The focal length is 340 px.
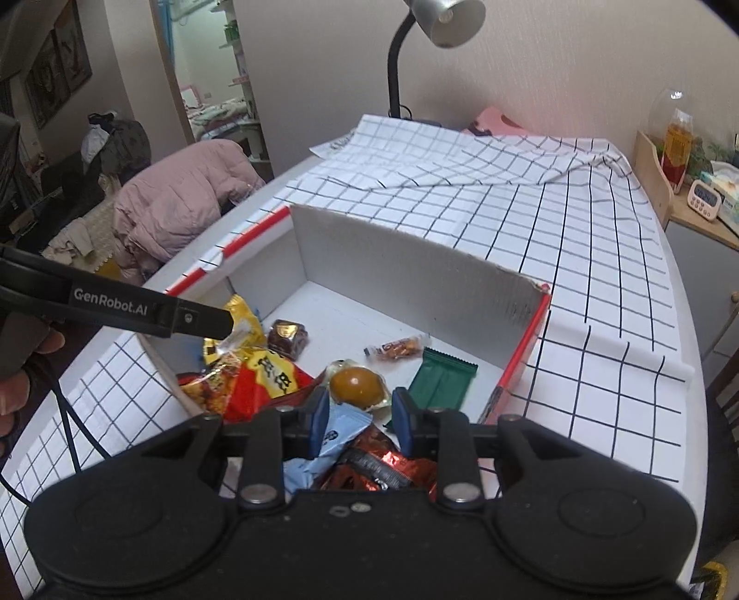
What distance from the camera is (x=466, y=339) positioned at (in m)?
0.317

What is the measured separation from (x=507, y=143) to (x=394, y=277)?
1.812 ft

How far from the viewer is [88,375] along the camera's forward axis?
14.48 inches

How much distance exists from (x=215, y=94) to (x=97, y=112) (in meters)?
2.201

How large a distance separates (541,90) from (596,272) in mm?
607

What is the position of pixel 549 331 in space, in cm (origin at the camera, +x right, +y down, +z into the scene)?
(19.7, 1.7, 32.3)

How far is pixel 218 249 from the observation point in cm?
52.6

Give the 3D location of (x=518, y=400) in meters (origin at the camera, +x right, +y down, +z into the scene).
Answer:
(0.144, 0.078, 0.285)

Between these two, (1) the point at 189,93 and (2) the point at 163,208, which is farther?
(1) the point at 189,93

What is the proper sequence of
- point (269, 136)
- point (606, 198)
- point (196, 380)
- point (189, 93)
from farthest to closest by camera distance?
point (189, 93) → point (269, 136) → point (606, 198) → point (196, 380)

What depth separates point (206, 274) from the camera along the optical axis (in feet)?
1.009

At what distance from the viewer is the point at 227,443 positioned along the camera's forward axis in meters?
0.087

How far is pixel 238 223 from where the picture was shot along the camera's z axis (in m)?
0.582

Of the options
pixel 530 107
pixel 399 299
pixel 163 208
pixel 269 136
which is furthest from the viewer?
pixel 269 136

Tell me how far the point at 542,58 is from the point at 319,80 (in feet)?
2.261

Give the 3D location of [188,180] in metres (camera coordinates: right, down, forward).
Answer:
(-0.557, -0.431, 0.948)

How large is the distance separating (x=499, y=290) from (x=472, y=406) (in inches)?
4.13

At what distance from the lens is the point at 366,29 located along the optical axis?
2.418 ft

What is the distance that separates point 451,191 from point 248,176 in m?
0.771

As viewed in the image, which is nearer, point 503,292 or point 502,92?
point 503,292

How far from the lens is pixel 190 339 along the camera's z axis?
1.037 ft

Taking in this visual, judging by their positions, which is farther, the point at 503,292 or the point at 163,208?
the point at 163,208

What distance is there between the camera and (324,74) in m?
0.903
